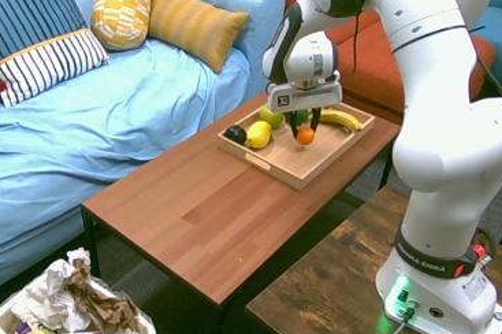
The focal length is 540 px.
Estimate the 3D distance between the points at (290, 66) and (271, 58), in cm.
5.2
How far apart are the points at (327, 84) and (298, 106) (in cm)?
9.5
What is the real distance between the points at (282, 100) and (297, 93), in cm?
4.3
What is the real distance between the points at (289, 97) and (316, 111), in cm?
9.5
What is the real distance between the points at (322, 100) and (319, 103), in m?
0.010
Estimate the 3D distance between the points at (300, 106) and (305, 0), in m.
0.386
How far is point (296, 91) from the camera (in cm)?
143.0
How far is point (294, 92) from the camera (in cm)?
143.2
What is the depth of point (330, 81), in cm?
140.9
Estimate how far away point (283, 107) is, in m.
1.451
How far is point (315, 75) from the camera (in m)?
1.285
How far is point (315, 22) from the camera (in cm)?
111.4
